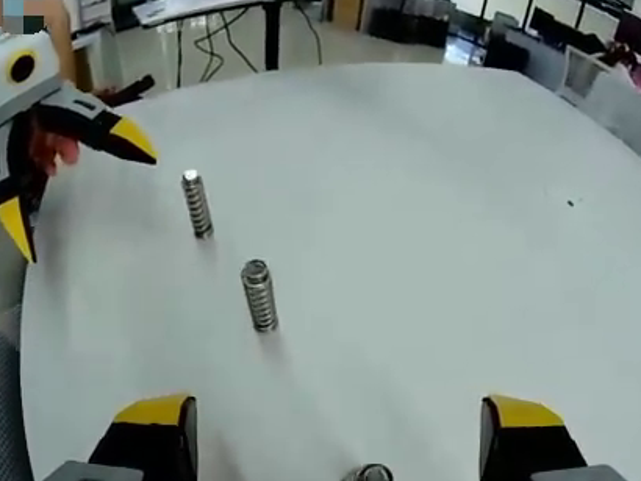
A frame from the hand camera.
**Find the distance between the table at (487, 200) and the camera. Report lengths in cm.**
The distance between the camera and the table at (487, 200) comes out to 31.8 centimeters.

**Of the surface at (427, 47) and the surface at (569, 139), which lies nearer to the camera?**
Comparing how far the surface at (427, 47) and the surface at (569, 139) are from the camera, the nearer is the surface at (569, 139).

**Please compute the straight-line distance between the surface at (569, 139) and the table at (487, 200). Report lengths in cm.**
Going straight from the surface at (569, 139) to the table at (487, 200) covers 40.7 centimeters.

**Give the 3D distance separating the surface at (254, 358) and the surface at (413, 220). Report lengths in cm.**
The surface at (254, 358) and the surface at (413, 220) sit about 18.0 centimeters from each other.

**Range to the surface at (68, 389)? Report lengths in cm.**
The surface at (68, 389) is at a depth of 15.6 centimeters.

